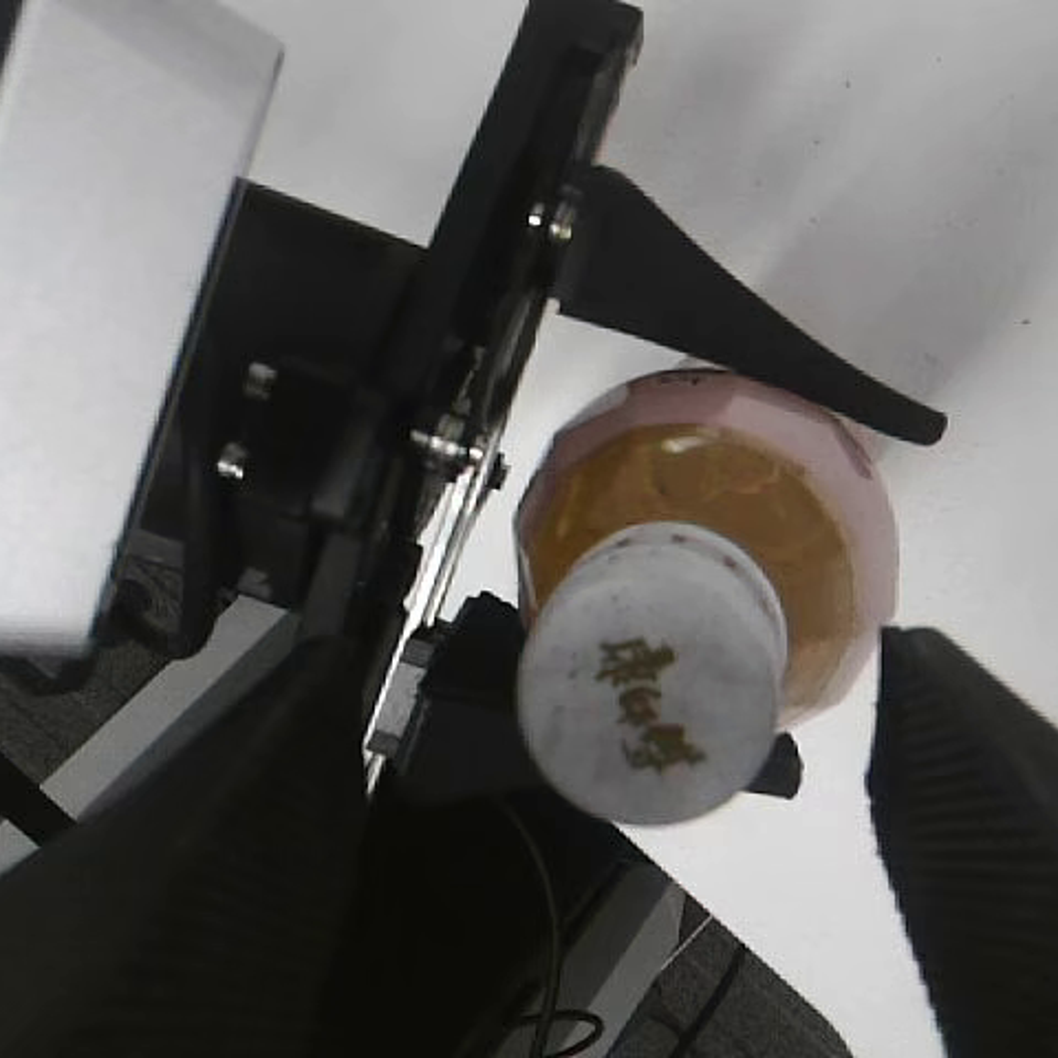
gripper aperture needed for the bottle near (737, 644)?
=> 6.4 cm
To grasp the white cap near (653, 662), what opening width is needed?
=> 3.0 cm
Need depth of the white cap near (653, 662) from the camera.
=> 12.4 cm
